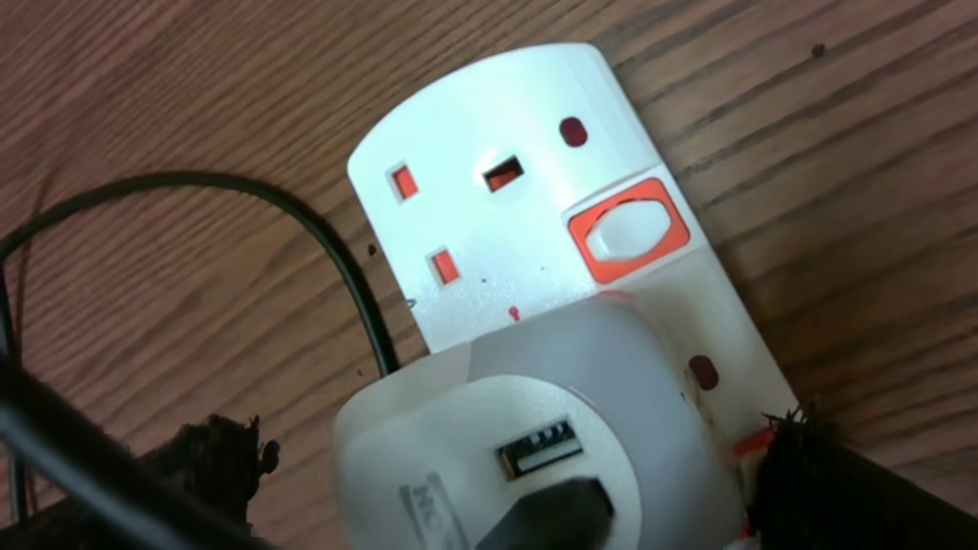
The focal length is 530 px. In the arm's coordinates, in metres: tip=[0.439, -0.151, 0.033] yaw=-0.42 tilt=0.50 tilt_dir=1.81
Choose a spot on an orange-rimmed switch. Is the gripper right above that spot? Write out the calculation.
Orange-rimmed switch: at (630, 230)
Going straight down, the gripper lands at: (512, 449)
Gap right in the image ≈ 0.018 m
Gap up in the image ≈ 0.040 m
Image right, in the arm's axes = (cos(yaw), sin(yaw)) = (cos(-0.42), sin(-0.42)) = (0.913, -0.408)
Image up, in the arm's axes = (-sin(yaw), cos(yaw)) = (0.408, 0.913)
Move = gap right × image right + gap up × image up = 0.018 × (0.913, -0.408) + 0.040 × (0.408, 0.913) = (0.033, 0.029) m
Target = tip + move = (0.439, -0.151) + (0.033, 0.029) = (0.472, -0.122) m
Length of the move = √(0.033² + 0.029²) = 0.044 m
Lined up (within 0.02 m)? 0.044 ≥ 0.02, so no
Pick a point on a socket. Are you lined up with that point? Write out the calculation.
Socket: at (488, 148)
Going straight down, the gripper lands at: (512, 449)
Gap right in the image ≈ -0.013 m
Gap up in the image ≈ 0.058 m
Image right, in the arm's axes = (cos(yaw), sin(yaw)) = (cos(-0.42), sin(-0.42)) = (0.913, -0.408)
Image up, in the arm's axes = (-sin(yaw), cos(yaw)) = (0.408, 0.913)
Move = gap right × image right + gap up × image up = -0.013 × (0.913, -0.408) + 0.058 × (0.408, 0.913) = (0.012, 0.058) m
Target = tip + move = (0.439, -0.151) + (0.012, 0.058) = (0.451, -0.093) m
Length of the move = √(0.012² + 0.058²) = 0.059 m
Lined up (within 0.02 m)? 0.059 ≥ 0.02, so no
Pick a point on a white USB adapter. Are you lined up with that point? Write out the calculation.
White USB adapter: at (488, 413)
Going straight down, the gripper lands at: (512, 449)
Gap right in the image ≈ 0.001 m
Gap up in the image ≈ 0.012 m
Image right, in the arm's axes = (cos(yaw), sin(yaw)) = (cos(-0.42), sin(-0.42)) = (0.913, -0.408)
Image up, in the arm's axes = (-sin(yaw), cos(yaw)) = (0.408, 0.913)
Move = gap right × image right + gap up × image up = 0.001 × (0.913, -0.408) + 0.012 × (0.408, 0.913) = (0.006, 0.011) m
Target = tip + move = (0.439, -0.151) + (0.006, 0.011) = (0.445, -0.140) m
Length of the move = √(0.006² + 0.011²) = 0.013 m
Lined up (within 0.02 m)? 0.013 < 0.02, so yes
